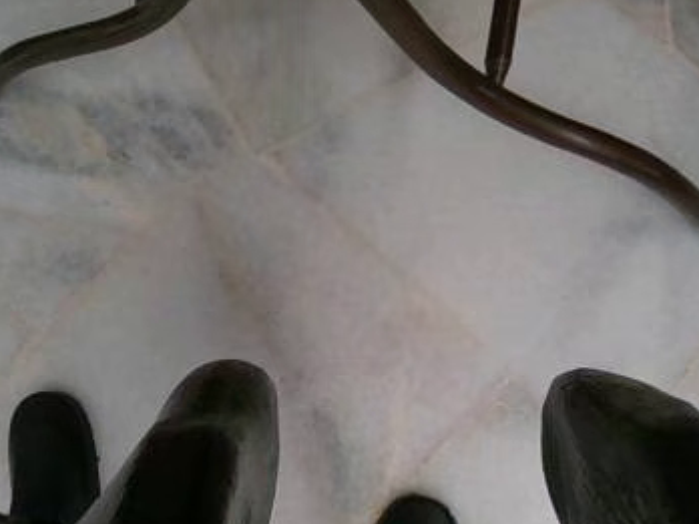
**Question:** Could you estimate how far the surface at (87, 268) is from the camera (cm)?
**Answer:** ~70.0 cm.

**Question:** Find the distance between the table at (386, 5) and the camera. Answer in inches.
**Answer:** ~18.9 in.

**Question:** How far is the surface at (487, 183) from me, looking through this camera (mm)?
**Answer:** ~691 mm.

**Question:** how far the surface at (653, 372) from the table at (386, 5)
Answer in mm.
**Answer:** ~366 mm.

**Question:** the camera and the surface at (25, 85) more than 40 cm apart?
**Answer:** Yes.

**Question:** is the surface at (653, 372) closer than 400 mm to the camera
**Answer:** No.

